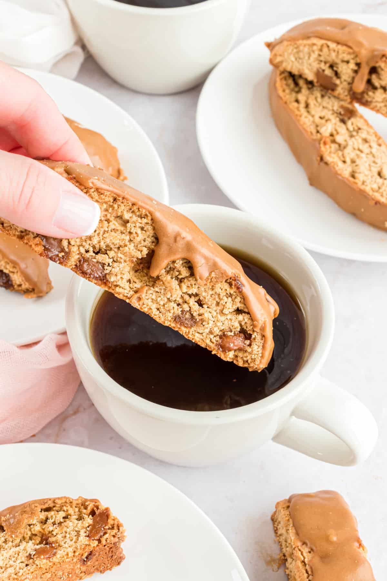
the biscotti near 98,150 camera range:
0.435 meters.
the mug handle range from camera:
0.330 meters.
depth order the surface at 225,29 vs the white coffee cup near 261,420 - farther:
The surface at 225,29.
